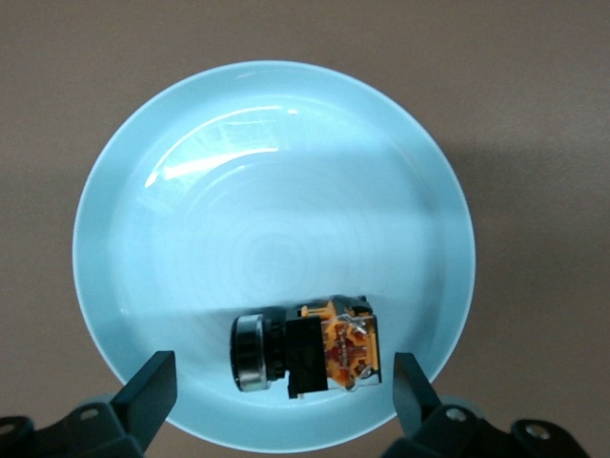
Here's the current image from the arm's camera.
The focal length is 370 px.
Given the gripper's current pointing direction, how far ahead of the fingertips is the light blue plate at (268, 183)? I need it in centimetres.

roughly 1.9 cm

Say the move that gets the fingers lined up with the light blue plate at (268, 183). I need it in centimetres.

0.9 cm to the left, 8.4 cm up

